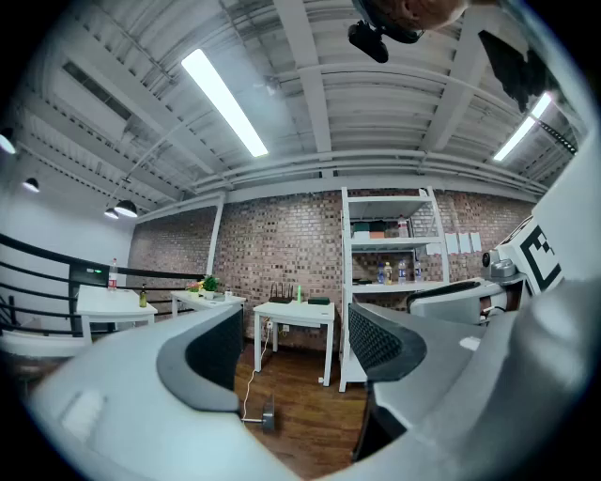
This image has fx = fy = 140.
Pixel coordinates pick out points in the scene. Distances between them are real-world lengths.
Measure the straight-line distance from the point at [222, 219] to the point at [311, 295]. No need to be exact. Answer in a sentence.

Measured point to point, the point at [222, 219] and the point at [311, 295] are 7 feet apart.

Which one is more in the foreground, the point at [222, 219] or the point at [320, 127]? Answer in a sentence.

Comparing the point at [222, 219] with the point at [320, 127], the nearer to the camera is the point at [320, 127].

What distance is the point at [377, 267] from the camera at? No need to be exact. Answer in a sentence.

Along the camera's viewing axis, the point at [377, 267] is 5 feet out.

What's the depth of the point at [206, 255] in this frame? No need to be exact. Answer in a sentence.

From where the picture was taken, the point at [206, 255] is about 8 feet away.

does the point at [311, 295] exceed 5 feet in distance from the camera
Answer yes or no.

Yes.

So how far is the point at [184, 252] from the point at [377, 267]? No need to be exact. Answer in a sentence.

As the crow flies, the point at [184, 252] to the point at [377, 267] is 12 feet.

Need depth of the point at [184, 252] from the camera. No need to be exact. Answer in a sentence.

The estimated depth of the point at [184, 252] from the camera is 9 feet.

